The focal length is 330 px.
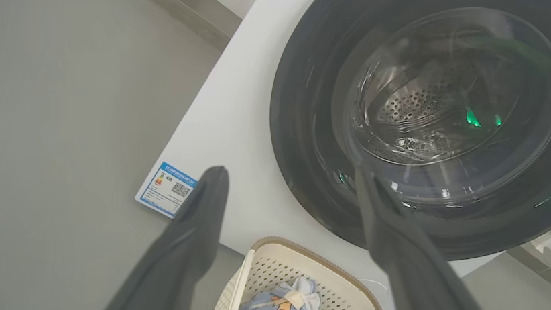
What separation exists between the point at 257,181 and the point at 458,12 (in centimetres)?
37.2

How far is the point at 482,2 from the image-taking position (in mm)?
352

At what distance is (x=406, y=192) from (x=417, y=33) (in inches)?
10.18

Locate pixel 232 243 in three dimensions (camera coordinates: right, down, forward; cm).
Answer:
(-8.0, 16.7, 63.9)

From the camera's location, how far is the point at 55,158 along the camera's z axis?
603 millimetres

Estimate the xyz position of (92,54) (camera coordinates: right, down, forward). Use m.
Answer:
(-0.453, -0.249, 0.835)

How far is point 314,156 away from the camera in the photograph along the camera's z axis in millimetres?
473

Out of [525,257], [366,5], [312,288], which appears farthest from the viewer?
[525,257]

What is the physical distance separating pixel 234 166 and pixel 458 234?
37.4 centimetres

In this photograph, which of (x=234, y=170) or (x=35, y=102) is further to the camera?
(x=35, y=102)

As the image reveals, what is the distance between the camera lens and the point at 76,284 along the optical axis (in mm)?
495

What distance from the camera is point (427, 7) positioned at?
36.6cm

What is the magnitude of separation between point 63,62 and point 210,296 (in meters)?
0.611

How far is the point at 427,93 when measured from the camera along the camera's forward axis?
47.2 cm

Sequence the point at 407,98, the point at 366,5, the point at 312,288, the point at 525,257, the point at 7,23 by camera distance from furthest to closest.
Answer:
the point at 525,257 → the point at 7,23 → the point at 312,288 → the point at 407,98 → the point at 366,5

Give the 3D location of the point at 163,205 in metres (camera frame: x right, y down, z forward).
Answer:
(-0.196, 0.090, 0.604)

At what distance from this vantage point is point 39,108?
25.58 inches

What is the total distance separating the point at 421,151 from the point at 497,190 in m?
0.126

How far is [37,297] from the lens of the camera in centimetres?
45.9

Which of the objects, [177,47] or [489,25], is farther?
[177,47]

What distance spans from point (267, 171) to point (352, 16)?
0.881 feet

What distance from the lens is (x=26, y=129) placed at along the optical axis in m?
0.605
